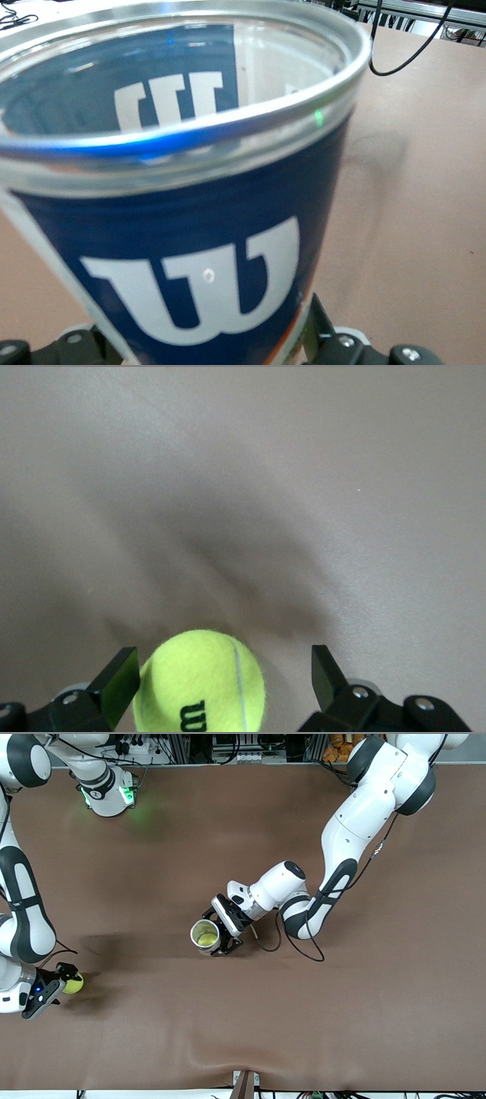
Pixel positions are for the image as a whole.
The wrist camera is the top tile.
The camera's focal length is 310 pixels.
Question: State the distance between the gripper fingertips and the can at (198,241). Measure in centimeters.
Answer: My estimate: 9.9 cm.

